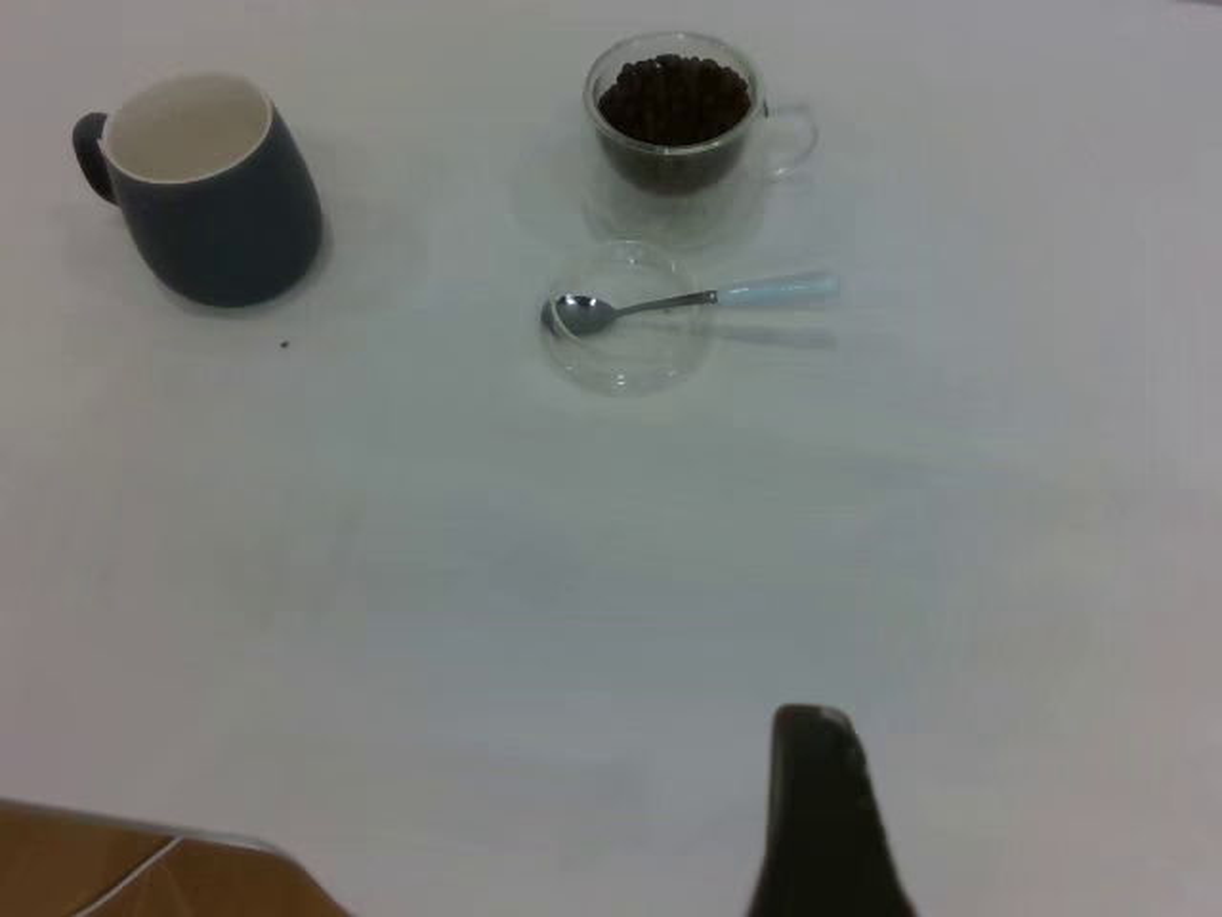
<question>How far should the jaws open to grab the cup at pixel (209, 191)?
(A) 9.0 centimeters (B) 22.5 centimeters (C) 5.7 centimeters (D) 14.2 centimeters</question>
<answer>A</answer>
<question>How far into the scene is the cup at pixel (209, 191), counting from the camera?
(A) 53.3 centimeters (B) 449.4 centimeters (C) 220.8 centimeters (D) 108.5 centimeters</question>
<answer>A</answer>
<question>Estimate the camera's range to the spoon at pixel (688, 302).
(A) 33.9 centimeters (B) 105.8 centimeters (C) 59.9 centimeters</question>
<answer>C</answer>
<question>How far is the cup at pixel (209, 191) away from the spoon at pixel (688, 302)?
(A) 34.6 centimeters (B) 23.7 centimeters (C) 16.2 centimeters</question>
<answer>B</answer>
